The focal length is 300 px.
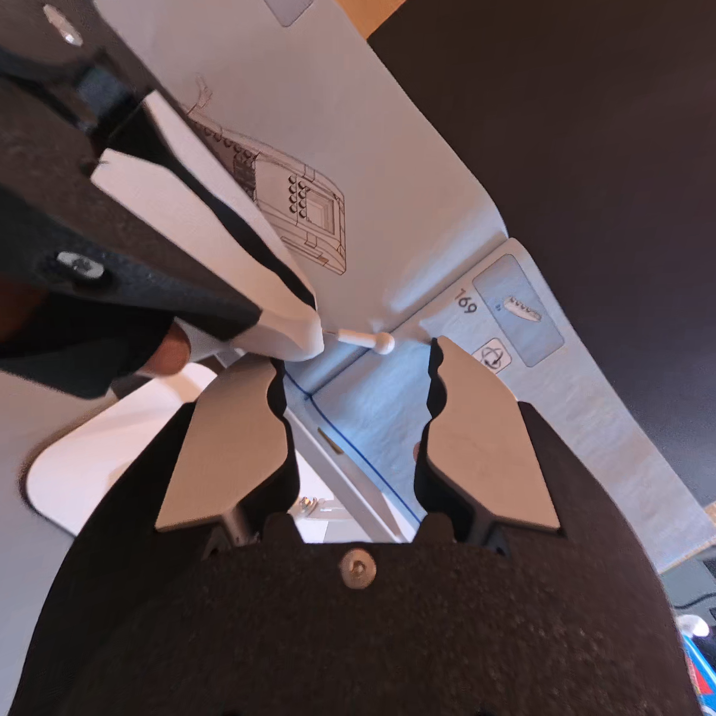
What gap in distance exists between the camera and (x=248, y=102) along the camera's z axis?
5.54 inches

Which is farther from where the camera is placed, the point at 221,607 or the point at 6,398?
the point at 6,398

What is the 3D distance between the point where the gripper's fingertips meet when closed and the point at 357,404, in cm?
3.1

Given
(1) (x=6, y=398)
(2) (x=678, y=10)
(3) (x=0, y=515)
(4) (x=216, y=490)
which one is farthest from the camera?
(1) (x=6, y=398)

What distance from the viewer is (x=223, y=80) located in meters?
0.140

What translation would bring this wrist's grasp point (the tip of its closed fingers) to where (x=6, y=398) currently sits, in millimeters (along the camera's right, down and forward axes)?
(-226, 34, 49)

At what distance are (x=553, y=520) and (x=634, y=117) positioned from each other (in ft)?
0.599

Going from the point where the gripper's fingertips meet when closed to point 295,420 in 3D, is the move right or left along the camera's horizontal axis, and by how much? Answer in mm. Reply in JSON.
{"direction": "left", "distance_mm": 30}

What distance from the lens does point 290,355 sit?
0.109 m

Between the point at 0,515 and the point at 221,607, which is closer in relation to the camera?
the point at 221,607

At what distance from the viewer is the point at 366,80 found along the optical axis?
0.137m

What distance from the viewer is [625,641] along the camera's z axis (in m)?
0.045

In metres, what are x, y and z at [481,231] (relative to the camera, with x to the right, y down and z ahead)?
(0.056, -0.058, 0.138)

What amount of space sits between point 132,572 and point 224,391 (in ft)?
0.163

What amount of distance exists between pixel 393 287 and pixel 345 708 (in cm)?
12.9

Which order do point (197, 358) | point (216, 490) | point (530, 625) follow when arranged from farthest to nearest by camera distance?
1. point (197, 358)
2. point (216, 490)
3. point (530, 625)

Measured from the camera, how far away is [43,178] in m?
0.042

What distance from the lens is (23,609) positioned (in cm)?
15.4

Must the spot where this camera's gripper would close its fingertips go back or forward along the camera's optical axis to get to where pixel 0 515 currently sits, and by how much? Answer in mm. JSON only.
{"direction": "forward", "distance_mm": 21}

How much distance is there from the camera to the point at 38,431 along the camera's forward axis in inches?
7.74

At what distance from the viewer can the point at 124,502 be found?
2.49 inches

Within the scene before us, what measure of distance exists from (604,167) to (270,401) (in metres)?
0.179

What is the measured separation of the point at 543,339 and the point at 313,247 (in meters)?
0.117

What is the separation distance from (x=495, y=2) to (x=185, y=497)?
0.234 meters

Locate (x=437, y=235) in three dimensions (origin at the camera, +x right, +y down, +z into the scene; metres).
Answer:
(0.036, -0.056, 0.136)

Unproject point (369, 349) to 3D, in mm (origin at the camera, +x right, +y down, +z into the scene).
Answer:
(5, -4, 147)
